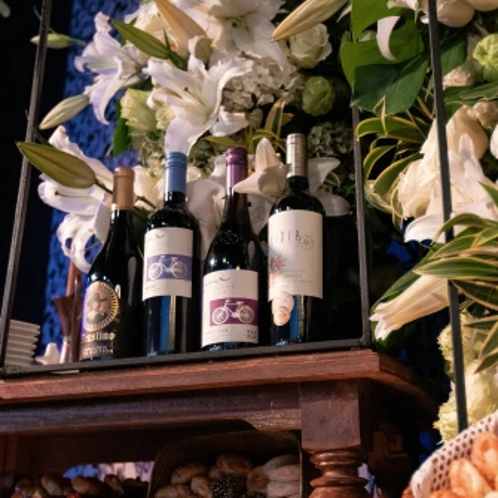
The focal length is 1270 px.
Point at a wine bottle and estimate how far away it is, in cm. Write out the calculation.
Position in the image: (296, 254)
Endpoints: (295, 342), (298, 134)
Size in pixels = sqrt((298 - 295)^2 + (342 - 134)^2) = 208 px
True size: about 27.3 cm
Depth = focal length * true size / size in pixels = 1270 * 27.3 / 208 = 166.7 cm
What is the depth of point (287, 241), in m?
1.664
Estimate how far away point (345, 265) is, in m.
1.834
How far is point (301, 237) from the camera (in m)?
1.664
